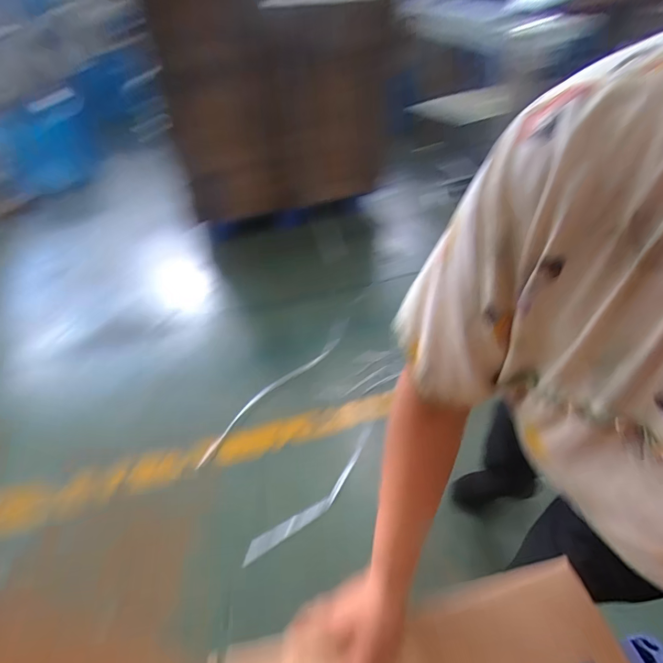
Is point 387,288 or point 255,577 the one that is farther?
point 387,288

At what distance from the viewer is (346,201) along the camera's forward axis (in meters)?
2.56

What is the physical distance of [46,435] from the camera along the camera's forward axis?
5.755 ft

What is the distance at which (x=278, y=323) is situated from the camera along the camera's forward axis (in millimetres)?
1888

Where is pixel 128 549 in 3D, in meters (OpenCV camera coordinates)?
(-0.556, 0.596, 1.024)

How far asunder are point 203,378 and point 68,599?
3.491ft

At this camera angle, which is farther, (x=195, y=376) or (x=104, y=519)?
(x=195, y=376)

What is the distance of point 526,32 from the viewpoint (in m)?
2.06

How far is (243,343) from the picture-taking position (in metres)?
1.88

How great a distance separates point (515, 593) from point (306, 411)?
1104 mm

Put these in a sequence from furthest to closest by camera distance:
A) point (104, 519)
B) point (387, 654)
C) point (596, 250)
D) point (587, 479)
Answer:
1. point (104, 519)
2. point (387, 654)
3. point (587, 479)
4. point (596, 250)

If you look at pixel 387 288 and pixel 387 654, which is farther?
pixel 387 288

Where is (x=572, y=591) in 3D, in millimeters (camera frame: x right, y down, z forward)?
(239, 258, 372)

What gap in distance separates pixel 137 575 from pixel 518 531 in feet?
3.43

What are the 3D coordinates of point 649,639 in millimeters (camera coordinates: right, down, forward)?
(649, 629, 764)

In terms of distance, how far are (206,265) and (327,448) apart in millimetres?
1480

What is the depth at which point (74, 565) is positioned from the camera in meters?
0.97

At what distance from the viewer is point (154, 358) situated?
1.78 meters

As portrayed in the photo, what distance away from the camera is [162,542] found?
106.1cm

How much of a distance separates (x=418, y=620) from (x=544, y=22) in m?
2.80

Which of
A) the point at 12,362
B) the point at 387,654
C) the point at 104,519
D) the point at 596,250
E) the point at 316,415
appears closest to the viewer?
the point at 596,250

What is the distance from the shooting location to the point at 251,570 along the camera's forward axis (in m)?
1.07

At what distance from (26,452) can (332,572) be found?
1.59 meters
